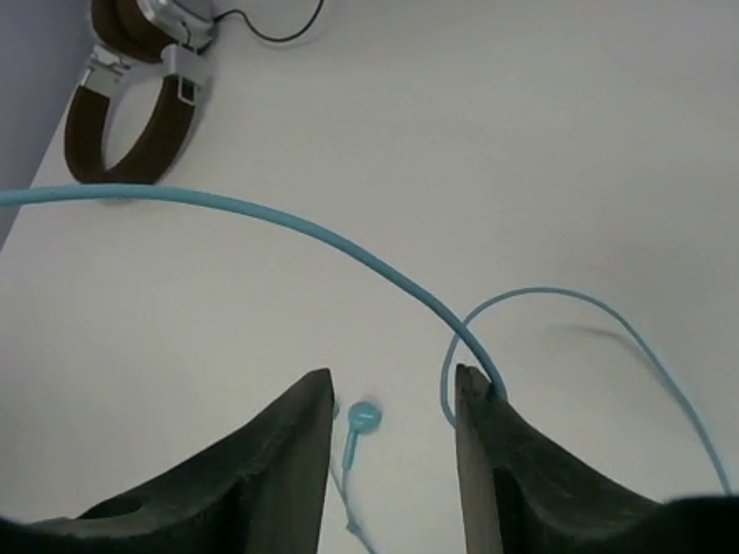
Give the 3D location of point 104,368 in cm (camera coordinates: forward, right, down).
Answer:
(50.9, -20.0, 7.0)

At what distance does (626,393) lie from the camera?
0.897 ft

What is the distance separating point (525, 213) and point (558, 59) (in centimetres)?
9.1

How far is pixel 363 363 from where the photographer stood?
1.195ft

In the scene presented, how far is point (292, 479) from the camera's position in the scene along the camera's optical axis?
104 millimetres

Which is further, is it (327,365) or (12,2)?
(12,2)

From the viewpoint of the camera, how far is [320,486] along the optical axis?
134 mm

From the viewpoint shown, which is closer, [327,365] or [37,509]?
[327,365]

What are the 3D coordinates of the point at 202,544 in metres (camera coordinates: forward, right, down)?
(0.064, -0.016, 0.026)

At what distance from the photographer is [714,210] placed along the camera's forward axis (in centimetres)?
27.6

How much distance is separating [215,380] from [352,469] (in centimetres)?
12.8

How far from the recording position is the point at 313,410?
0.126 m

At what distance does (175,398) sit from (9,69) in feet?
1.525

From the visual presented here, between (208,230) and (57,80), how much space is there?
0.388 metres

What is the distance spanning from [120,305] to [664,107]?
1.346 ft

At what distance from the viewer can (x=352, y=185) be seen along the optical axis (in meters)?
0.414

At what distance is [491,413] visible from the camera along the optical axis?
0.111 metres

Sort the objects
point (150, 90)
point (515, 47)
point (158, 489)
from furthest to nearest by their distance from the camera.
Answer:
point (150, 90) > point (515, 47) > point (158, 489)

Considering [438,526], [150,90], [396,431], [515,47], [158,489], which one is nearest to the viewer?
[158,489]

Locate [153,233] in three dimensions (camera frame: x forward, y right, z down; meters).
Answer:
(0.526, -0.167, -0.033)

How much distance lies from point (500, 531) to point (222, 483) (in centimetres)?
3.5

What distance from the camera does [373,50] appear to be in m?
0.443
